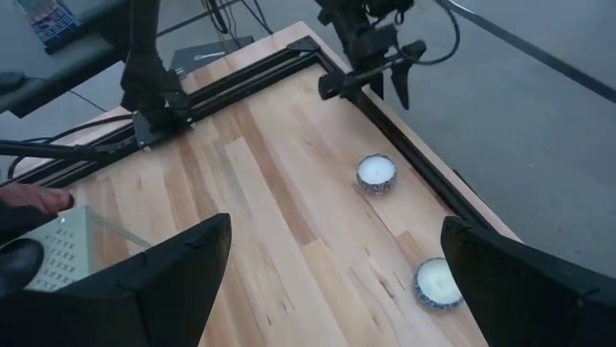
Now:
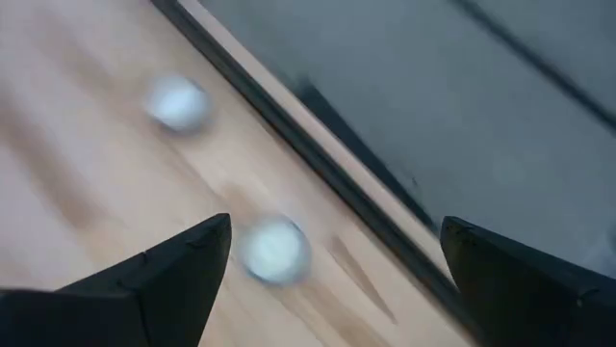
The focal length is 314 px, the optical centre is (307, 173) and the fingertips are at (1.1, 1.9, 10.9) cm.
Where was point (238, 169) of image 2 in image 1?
[412, 222]
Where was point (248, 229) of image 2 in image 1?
[417, 267]
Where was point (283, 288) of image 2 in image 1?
[440, 316]
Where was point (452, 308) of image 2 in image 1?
out of view
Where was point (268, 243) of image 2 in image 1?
[435, 278]
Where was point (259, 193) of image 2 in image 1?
[427, 241]
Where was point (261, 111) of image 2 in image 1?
[430, 181]
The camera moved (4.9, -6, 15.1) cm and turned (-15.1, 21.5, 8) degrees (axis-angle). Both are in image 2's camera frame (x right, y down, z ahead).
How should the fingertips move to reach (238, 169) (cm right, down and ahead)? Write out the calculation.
Match in image 1: (412, 222)
Lens distortion: small
With the camera's turn undone = (412, 222) rotated by (15.1, -21.5, -8) degrees = (290, 131)
Parallax in x = 290 - 238 = 52 px
Pixels from centre = 290 - 307 = -17 px
Depth = (focal length · move right - pixels from centre · move ahead) / parallax = (314 · 4.9 - (-17) · 15.1) / 52 = (1538.6 - (-256.7)) / 52 = 1795.3 / 52 = 34.5 cm
Right of the camera = (x - centre x) · depth / focal length = (238 - 307) · 34.5 / 314 = -7.6 cm
Down from the camera = (y - centre y) · depth / focal length = (169 - 173) · 34.5 / 314 = -0.4 cm
Offset = (right, down, depth) - fingertips = (-7.6, -0.4, 34.5) - (1.1, 1.9, 10.9) = (-8.7, -2.3, 23.6) cm
Between the fingers? no
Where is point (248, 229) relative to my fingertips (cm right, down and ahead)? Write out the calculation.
Match in image 1: (417, 267)
Lens distortion: small
With the camera's turn undone = (417, 267) rotated by (15.1, -21.5, -8) degrees = (298, 171)
Parallax in y = 171 - 229 = -58 px
Pixels from centre = 171 - 173 = -2 px
Depth = (focal length · move down - pixels from centre · move ahead) / parallax = (314 · (-6) - (-2) · 15.1) / (-58) = (-1884 - (-30.2)) / (-58) = -1853.8 / (-58) = 32.0 cm
Right of the camera = (x - centre x) · depth / focal length = (248 - 307) · 32.0 / 314 = -6.0 cm
Down from the camera = (y - centre y) · depth / focal length = (229 - 173) · 32.0 / 314 = 5.7 cm
Offset = (right, down, depth) - fingertips = (-6.0, 5.7, 32.0) - (1.1, 1.9, 10.9) = (-7.1, 3.8, 21.1) cm
Between the fingers? no
